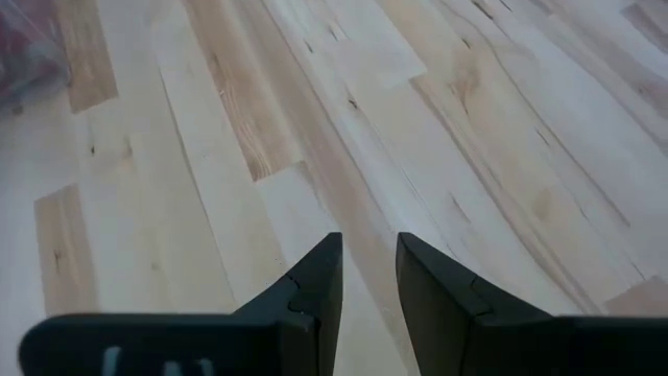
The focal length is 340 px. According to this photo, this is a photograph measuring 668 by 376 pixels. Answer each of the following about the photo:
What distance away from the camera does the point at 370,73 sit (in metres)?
0.297

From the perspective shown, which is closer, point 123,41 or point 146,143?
point 146,143

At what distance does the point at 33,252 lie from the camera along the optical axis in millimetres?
262

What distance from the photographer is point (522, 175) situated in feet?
0.822

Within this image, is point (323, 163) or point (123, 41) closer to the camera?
point (323, 163)

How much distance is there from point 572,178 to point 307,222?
0.653 feet

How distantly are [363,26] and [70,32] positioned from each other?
309mm

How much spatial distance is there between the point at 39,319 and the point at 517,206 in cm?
35.4

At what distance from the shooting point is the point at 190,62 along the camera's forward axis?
321 millimetres

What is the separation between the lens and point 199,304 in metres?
0.235

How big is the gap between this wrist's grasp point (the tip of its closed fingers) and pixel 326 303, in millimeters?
44

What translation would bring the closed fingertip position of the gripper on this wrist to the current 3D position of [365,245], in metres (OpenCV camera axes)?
(0.010, 0.020, 0.132)

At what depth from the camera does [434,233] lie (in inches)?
9.46

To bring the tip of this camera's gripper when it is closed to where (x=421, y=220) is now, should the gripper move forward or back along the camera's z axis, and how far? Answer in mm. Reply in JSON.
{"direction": "forward", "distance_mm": 135}

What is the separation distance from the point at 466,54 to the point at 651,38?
15.5 centimetres

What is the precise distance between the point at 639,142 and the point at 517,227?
0.120 m

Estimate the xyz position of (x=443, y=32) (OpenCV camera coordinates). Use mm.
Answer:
(97, -146, 307)

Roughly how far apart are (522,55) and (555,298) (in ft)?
0.663

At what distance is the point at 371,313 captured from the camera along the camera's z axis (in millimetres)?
224

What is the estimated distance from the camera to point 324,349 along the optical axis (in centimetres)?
6.9

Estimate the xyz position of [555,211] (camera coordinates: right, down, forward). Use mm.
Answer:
(156, 14, 238)

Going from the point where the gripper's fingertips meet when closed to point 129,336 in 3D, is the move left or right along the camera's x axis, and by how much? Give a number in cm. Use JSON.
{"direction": "left", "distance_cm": 3.1}

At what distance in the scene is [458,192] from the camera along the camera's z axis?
0.821 ft

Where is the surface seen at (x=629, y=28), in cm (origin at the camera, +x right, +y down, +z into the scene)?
(25.5, -14.2, 29.0)
